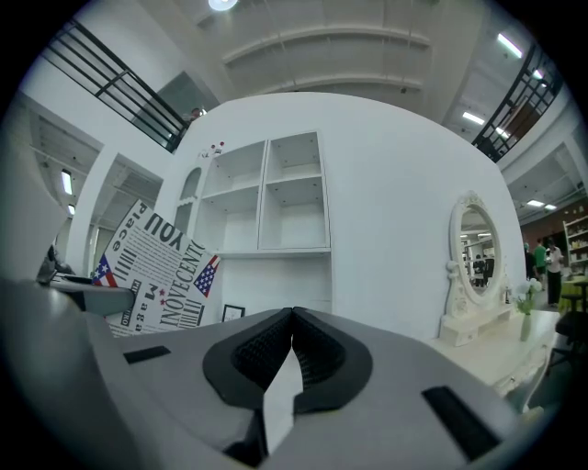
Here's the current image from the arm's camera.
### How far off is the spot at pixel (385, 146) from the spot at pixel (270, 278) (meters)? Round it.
Looks like 1.18 meters.

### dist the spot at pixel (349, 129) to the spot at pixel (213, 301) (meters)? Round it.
It's about 1.55 meters.

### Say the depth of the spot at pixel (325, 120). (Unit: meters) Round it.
Looks like 0.95 meters.

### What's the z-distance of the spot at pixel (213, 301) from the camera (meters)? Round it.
It's about 0.76 meters away.

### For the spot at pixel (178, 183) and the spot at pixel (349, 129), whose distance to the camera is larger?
The more distant is the spot at pixel (178, 183).

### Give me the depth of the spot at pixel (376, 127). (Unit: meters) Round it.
The camera is 0.84 meters from the spot at pixel (376, 127).

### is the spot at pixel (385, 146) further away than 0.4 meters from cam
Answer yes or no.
Yes.

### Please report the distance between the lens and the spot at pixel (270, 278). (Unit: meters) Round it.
It's 0.77 meters away.

